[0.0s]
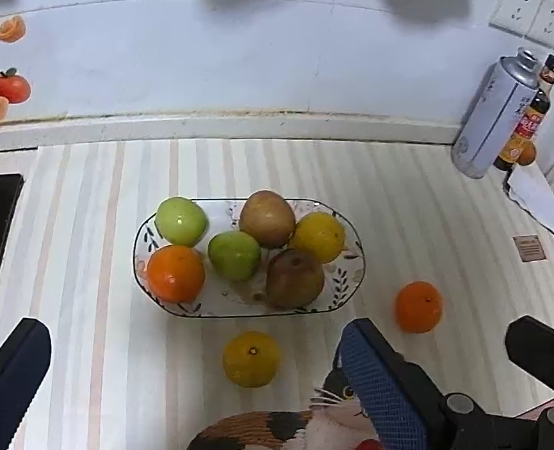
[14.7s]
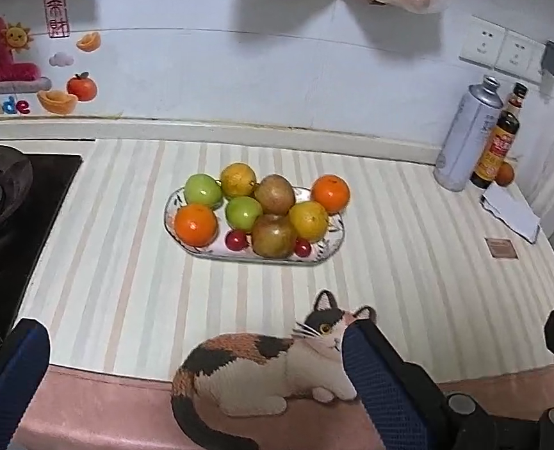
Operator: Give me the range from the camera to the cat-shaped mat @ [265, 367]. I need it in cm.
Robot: about 47.0 cm
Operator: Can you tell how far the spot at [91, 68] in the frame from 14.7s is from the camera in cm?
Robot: about 61.2 cm
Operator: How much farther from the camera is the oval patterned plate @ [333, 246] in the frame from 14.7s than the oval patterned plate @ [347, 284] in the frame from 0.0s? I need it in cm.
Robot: 12.4 cm
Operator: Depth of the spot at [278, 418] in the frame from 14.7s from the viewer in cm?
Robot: about 42.7 cm
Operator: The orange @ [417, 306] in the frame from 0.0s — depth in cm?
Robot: about 44.0 cm
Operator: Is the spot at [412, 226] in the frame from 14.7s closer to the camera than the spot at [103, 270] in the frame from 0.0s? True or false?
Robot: false
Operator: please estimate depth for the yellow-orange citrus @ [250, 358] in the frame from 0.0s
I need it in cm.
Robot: about 36.1 cm
